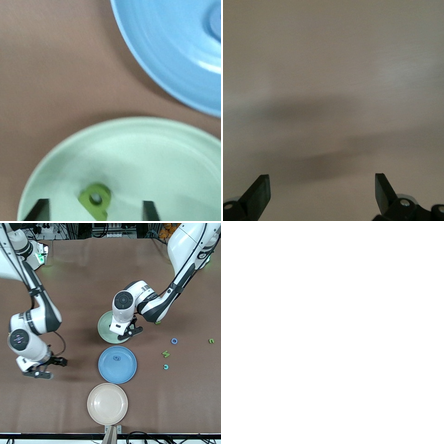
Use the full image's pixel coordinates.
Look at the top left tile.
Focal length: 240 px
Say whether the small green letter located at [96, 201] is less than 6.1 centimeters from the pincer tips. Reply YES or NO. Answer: YES
